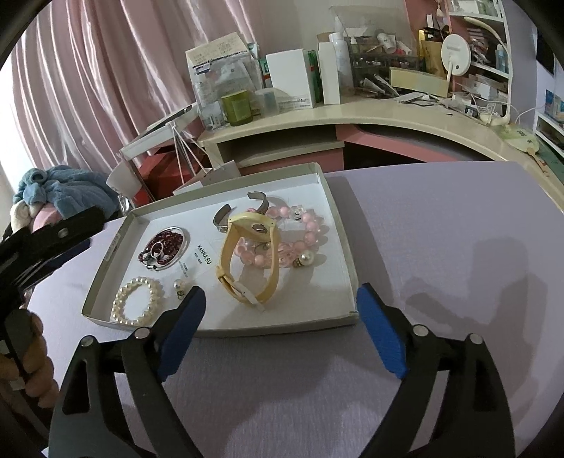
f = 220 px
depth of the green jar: 523 millimetres
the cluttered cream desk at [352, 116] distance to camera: 471 millimetres
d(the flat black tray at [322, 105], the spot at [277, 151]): No flat black tray visible
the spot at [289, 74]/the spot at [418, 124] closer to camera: The spot at [418, 124]
